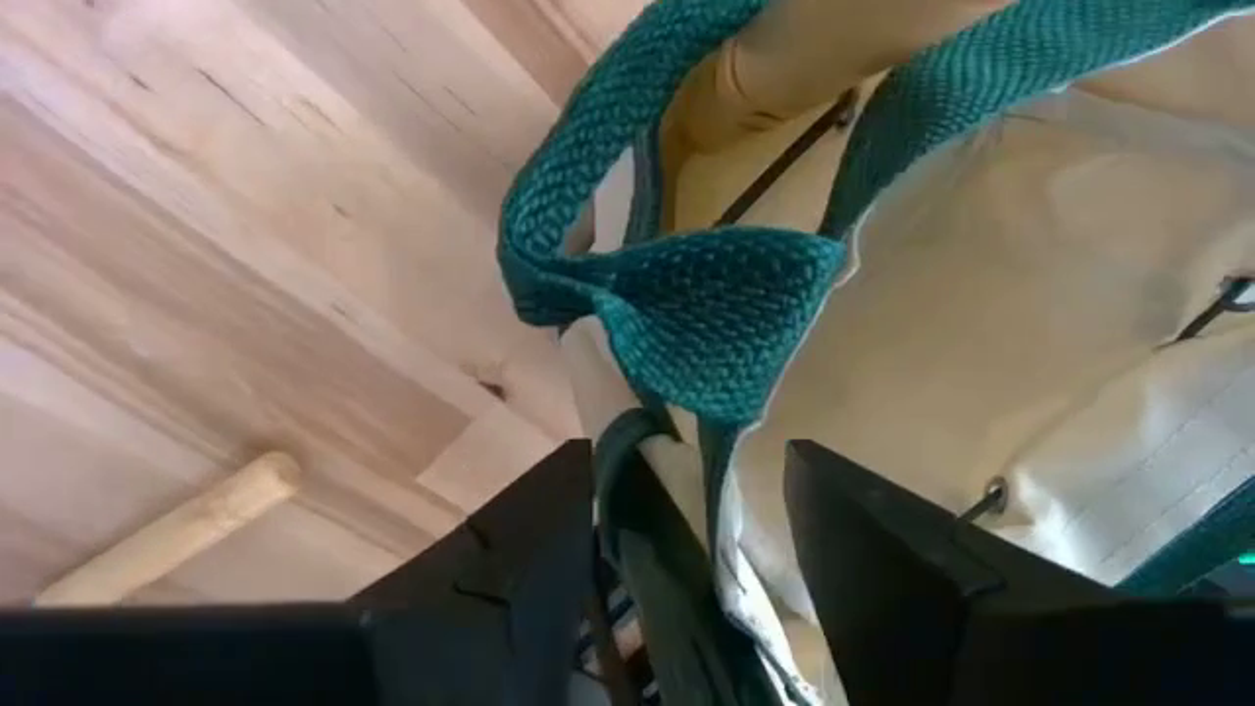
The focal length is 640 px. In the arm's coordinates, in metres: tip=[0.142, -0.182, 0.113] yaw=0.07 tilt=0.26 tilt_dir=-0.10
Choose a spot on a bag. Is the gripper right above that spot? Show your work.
Bag: pixel (730, 361)
Where the gripper would land: (701, 461)
Offset right in the image ≈ -0.003 m
Offset up in the image ≈ 0.026 m
Image right, in the arm's axes = (cos(yaw), sin(yaw)) = (cos(0.07), sin(0.07)) = (0.998, 0.070)
Image up, in the arm's axes = (-sin(yaw), cos(yaw)) = (-0.070, 0.998)
Move = offset right × image right + offset up × image up = -0.003 × (0.998, 0.070) + 0.026 × (-0.070, 0.998) = (-0.005, 0.026) m
Goal = tip + move = (0.142, -0.182) + (-0.005, 0.026) = (0.137, -0.156) m
Distance to move = √((-0.005)² + 0.026²) = 0.026 m
Lined up (within 0.02 m)? 0.026 ≥ 0.02, so no
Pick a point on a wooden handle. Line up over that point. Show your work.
Wooden handle: pixel (259, 487)
Where the gripper would land: (701, 461)
Offset right in the image ≈ -0.115 m
Offset up in the image ≈ -0.070 m
Image right, in the arm's axes = (cos(yaw), sin(yaw)) = (cos(0.07), sin(0.07)) = (0.998, 0.070)
Image up, in the arm's axes = (-sin(yaw), cos(yaw)) = (-0.070, 0.998)
Move = offset right × image right + offset up × image up = -0.115 × (0.998, 0.070) + (-0.070) × (-0.070, 0.998) = (-0.110, -0.078) m
Goal = tip + move = (0.142, -0.182) + (-0.110, -0.078) = (0.032, -0.260) m
Distance to move = √((-0.110)² + (-0.078)²) = 0.135 m
Lined up before moving (within 0.02 m)? 0.135 ≥ 0.02, so no
